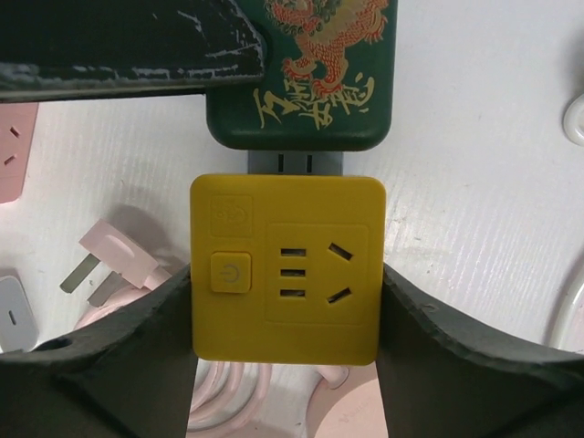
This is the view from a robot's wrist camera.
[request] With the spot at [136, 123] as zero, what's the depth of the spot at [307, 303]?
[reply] roughly -8.5 cm
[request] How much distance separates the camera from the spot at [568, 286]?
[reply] roughly 22.0 cm
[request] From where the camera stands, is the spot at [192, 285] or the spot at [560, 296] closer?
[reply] the spot at [192, 285]
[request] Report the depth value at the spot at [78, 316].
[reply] roughly 21.8 cm
